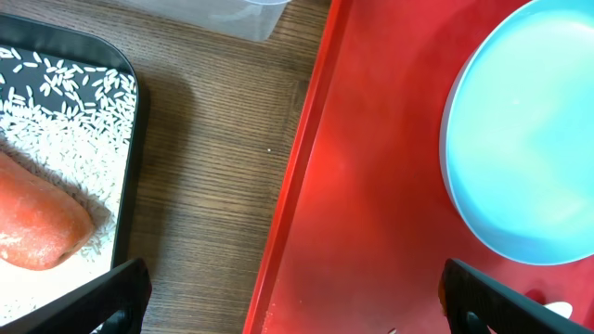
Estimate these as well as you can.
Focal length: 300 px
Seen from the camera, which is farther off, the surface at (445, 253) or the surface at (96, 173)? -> the surface at (445, 253)
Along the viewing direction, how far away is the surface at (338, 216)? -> 20.8 cm
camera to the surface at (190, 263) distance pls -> 20.0 cm
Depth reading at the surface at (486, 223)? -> 22.1 cm
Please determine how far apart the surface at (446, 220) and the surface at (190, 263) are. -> 18.4 cm
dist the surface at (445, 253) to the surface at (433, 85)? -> 12.4 cm
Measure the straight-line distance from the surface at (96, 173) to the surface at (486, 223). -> 26.7 cm
